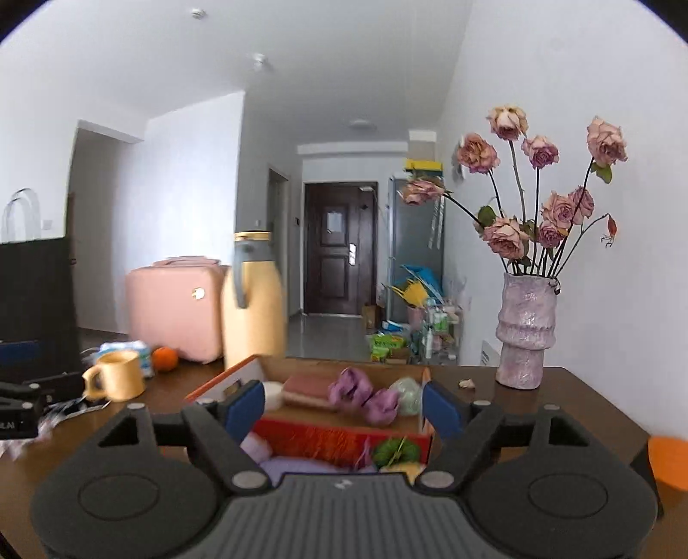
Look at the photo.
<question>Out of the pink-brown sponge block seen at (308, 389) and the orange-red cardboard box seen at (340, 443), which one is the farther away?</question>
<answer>I think the pink-brown sponge block.</answer>
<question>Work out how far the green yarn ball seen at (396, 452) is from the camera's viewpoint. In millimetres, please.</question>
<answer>332 mm from the camera.</answer>
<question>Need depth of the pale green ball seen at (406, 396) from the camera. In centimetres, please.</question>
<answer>The pale green ball seen at (406, 396) sits about 48.9 cm away.</answer>
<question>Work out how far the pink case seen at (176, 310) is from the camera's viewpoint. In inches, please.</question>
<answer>The depth is 27.4 in.</answer>
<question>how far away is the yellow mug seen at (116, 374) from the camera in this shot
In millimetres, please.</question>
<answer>Around 483 mm.</answer>
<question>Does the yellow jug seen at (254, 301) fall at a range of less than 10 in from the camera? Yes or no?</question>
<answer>no</answer>
